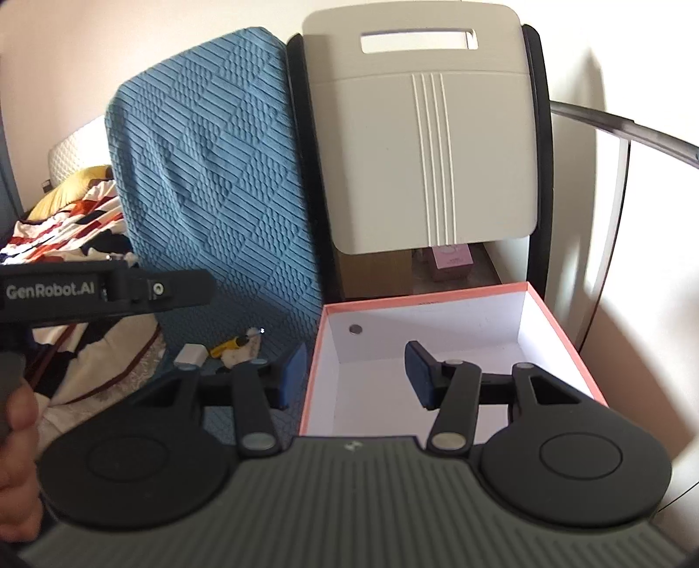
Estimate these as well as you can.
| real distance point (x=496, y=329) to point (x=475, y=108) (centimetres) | 32.6 |
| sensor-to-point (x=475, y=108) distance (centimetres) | 35.5 |
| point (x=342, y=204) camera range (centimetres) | 41.9 |
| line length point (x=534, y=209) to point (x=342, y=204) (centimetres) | 27.2 |
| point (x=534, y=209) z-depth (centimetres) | 40.3 |
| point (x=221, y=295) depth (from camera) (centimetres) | 51.8 |
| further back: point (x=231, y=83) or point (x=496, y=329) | point (x=496, y=329) |
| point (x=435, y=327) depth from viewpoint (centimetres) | 46.7 |
